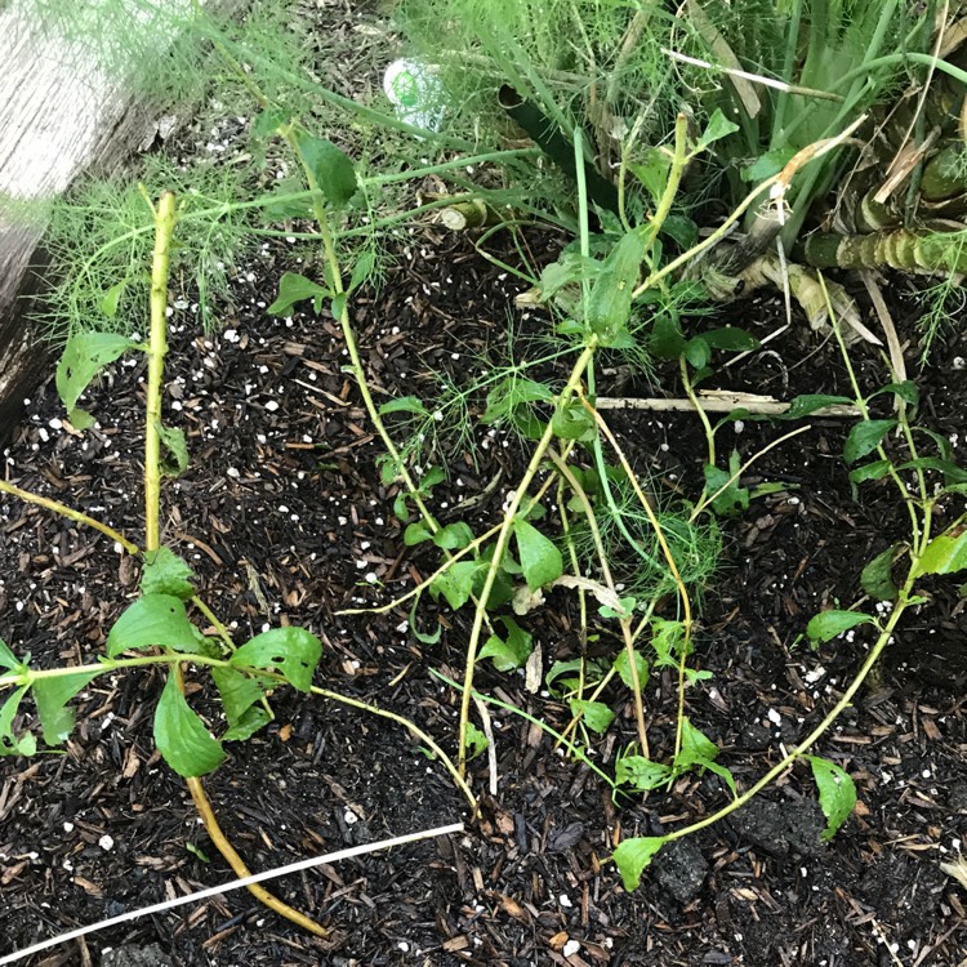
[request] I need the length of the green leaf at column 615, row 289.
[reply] 58mm.
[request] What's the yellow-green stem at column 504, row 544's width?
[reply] 5mm.
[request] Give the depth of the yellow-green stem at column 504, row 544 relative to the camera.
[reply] 810mm.
